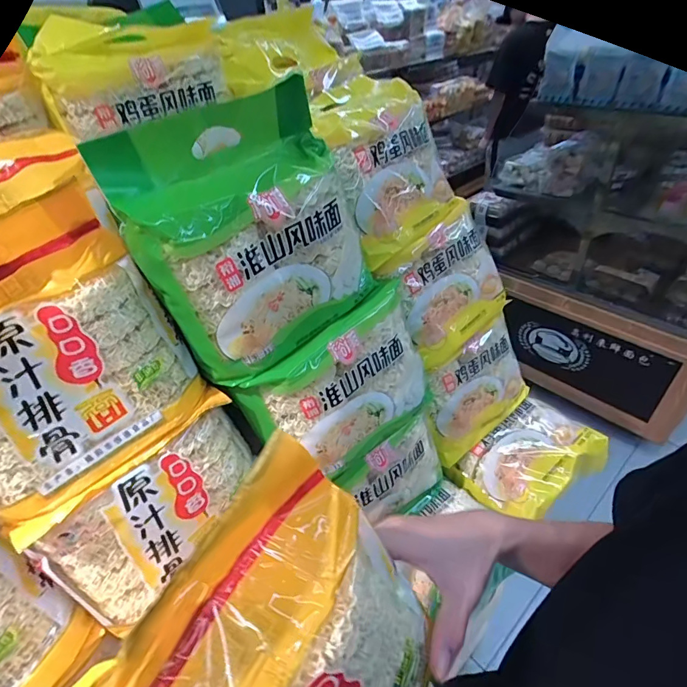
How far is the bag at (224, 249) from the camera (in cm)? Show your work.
Opposite edges: (182, 111), (276, 364)
True size ≈ 26.9 cm
Size in the image = √((276 − 182)² + (364 − 111)²) = 270 px
Focal length ≈ 420 px
Distance = focal length × true size / size in the image = 420 × 26.9 / 270 = 41.8 cm
